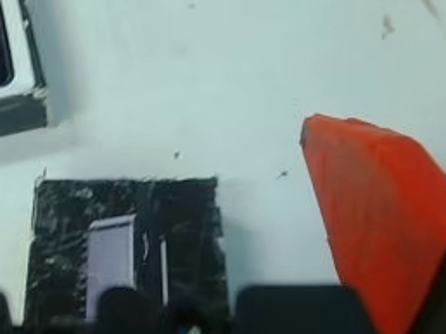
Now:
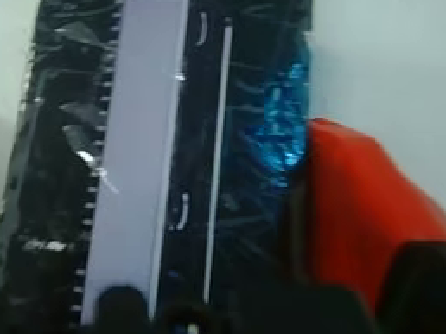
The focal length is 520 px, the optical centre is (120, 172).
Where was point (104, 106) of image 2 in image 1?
[73, 310]
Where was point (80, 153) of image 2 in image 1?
out of view
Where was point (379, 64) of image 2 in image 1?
[282, 230]
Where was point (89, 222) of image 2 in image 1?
out of view
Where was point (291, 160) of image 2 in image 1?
hidden
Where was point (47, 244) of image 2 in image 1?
out of view
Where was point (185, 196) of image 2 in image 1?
out of view
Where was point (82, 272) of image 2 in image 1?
out of view
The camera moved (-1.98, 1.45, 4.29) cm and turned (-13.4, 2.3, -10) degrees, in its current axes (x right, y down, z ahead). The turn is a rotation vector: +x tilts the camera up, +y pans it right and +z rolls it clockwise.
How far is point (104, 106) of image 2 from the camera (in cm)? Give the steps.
In image 1: (73, 310)
Lens distortion: small
Corrected for the turn = (73, 310) rotated by (13.4, -2.3, 10) degrees = (41, 175)
Disparity in y = 175 - 106 = 69 px
Pixels from centre = 175 - 172 = 3 px
Depth = (focal length * move down - pixels from centre * move ahead) / disparity = (520 * 1.45 - 3 * 4.29) / 69 = (754 - 12.87) / 69 = 741.13 / 69 = 10.7 cm
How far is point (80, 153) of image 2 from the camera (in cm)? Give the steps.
In image 1: out of view, so can't triangulate
Depth ≈ 10.5 cm
